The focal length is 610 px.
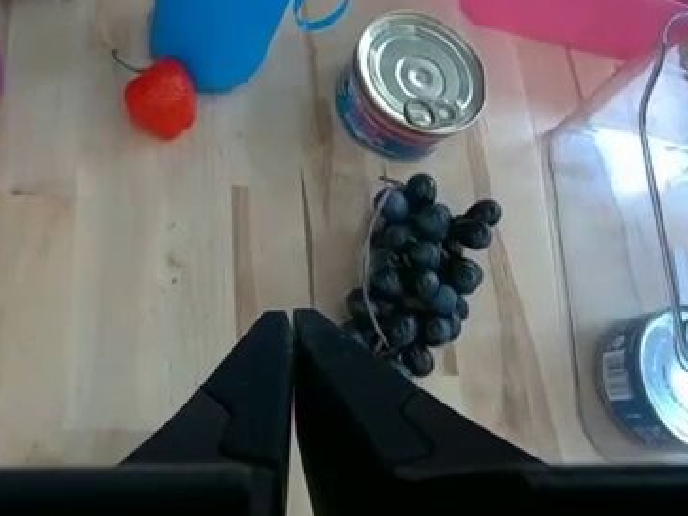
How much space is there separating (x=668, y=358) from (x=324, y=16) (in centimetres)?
30.0

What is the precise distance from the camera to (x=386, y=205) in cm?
35.3

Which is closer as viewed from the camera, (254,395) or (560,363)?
(254,395)

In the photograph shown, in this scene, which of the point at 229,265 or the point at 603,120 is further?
the point at 603,120

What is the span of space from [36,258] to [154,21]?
15.3 centimetres

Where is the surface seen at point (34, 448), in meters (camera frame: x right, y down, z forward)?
(-0.146, 0.091, 0.274)

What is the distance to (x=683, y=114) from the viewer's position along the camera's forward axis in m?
0.52

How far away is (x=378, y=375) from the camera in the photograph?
81 millimetres

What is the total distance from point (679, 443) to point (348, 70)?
282mm

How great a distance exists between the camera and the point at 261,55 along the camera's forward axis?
0.36m

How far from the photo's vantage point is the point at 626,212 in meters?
0.46

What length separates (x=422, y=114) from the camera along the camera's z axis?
37.3 centimetres

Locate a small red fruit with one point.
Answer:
(161, 99)

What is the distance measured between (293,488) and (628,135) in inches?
14.10

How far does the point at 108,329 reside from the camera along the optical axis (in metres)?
0.30

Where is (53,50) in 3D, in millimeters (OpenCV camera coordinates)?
(-170, -123, 337)

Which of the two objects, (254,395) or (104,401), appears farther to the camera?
(104,401)

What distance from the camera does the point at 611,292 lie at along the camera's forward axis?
1.429 ft
